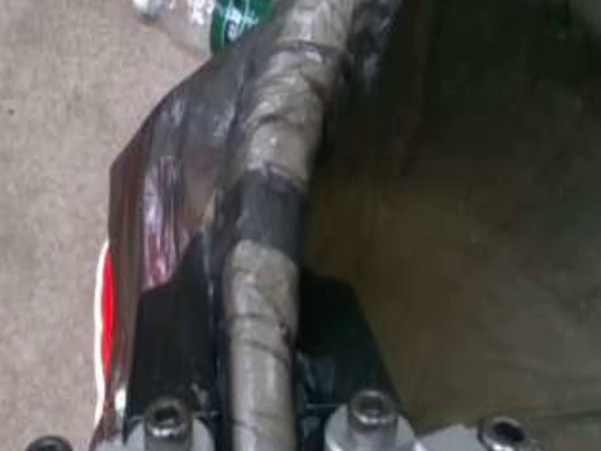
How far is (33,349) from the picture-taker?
449 millimetres

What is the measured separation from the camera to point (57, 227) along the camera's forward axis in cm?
49.9

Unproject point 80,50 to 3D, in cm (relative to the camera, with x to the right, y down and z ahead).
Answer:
(-21.7, -13.1, 59.9)

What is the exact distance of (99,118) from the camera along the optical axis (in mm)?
561

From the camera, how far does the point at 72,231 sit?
0.501 metres

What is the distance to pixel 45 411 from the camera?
43.2 centimetres

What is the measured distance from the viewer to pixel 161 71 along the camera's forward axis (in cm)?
60.6

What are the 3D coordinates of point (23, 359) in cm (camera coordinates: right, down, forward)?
(-20.8, 7.6, 44.3)

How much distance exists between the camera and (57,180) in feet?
1.707

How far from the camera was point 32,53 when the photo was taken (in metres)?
0.586

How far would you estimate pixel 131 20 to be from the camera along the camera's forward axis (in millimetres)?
637

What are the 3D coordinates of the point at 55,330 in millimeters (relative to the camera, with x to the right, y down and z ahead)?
(-189, 61, 461)
